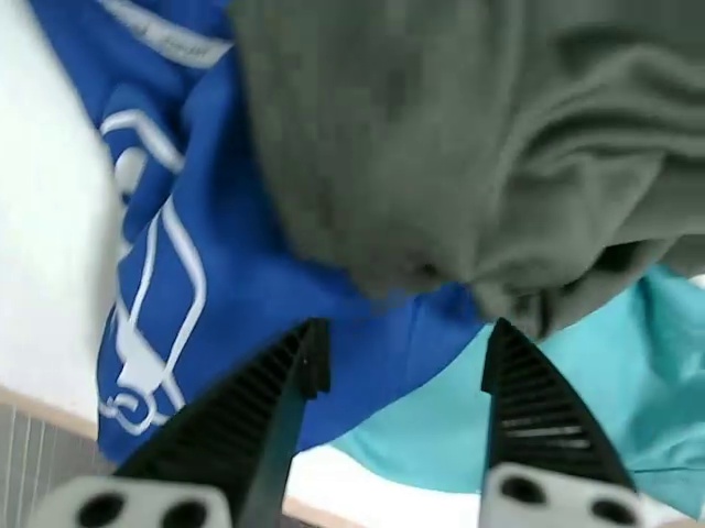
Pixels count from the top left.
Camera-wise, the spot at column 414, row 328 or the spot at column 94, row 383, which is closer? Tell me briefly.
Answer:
The nearer one is the spot at column 414, row 328.
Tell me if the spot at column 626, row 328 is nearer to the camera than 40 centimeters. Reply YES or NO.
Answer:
YES.
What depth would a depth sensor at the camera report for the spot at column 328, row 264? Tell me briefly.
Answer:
It's about 17.3 centimeters away.
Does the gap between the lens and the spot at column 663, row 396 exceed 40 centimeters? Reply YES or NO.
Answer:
NO.
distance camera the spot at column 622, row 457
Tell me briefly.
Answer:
Estimated at 20.3 centimeters.
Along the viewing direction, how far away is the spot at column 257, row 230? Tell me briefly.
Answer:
Roughly 17.2 centimeters.
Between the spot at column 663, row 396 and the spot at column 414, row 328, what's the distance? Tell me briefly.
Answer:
Straight line: 11.1 centimeters.
